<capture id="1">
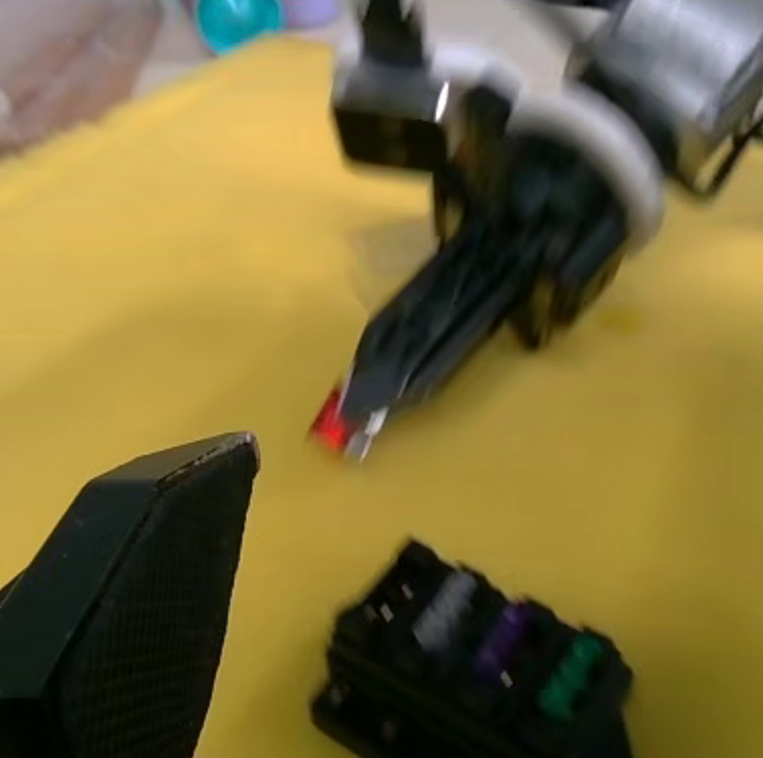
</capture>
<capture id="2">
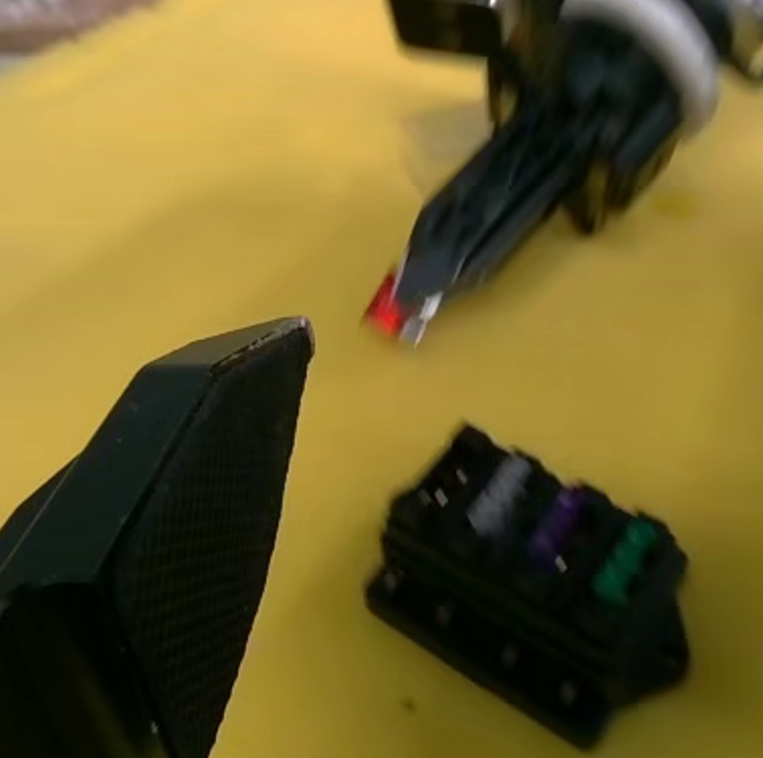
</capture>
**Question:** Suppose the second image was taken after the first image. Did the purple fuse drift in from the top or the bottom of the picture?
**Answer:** The bottom.

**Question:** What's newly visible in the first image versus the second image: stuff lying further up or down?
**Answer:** Up.

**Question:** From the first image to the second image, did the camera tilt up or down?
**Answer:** Down.

